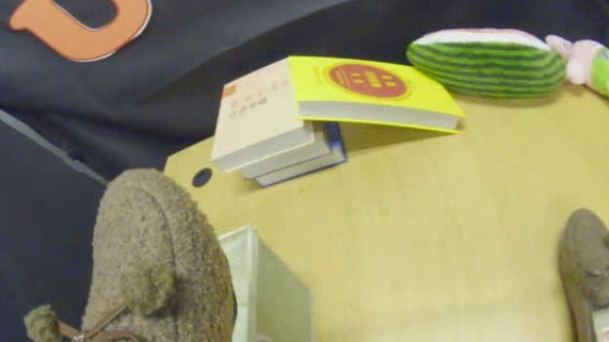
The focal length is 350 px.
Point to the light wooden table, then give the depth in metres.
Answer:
[447, 291], 0.380 metres

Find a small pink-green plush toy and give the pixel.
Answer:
(596, 65)

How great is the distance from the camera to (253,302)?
0.279m

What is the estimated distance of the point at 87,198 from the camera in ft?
3.138

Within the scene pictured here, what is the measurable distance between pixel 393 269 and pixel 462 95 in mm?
418

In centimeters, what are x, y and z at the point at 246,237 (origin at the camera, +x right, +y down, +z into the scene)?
(-5.6, 7.4, 33.2)

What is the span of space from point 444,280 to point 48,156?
1.084m

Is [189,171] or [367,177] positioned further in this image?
[189,171]

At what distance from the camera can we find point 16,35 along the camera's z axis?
1.971 feet

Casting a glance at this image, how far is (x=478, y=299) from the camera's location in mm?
354

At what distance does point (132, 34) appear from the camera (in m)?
0.683

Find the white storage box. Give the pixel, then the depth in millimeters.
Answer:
(275, 336), 292 millimeters

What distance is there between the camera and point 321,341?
0.390 metres

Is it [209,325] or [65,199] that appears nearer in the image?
[209,325]

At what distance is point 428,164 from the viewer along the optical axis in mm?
542

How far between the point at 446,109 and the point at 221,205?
47.3 cm

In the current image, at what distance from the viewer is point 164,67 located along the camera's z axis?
761 millimetres

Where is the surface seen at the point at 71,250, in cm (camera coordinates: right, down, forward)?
(-68.9, 24.6, 85.1)

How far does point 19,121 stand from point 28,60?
0.889ft

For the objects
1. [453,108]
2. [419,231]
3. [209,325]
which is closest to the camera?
[209,325]
